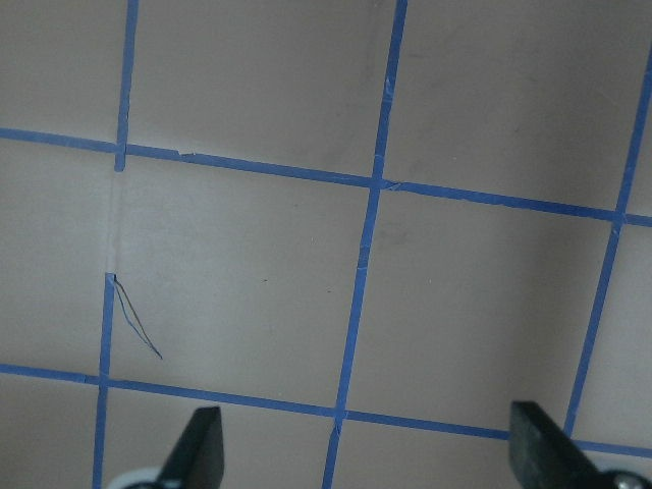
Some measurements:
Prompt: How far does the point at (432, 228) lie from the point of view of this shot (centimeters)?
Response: About 46 cm from the camera.

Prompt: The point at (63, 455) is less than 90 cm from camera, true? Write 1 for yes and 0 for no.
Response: 1

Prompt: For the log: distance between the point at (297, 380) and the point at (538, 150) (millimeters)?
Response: I'd say 327 mm.

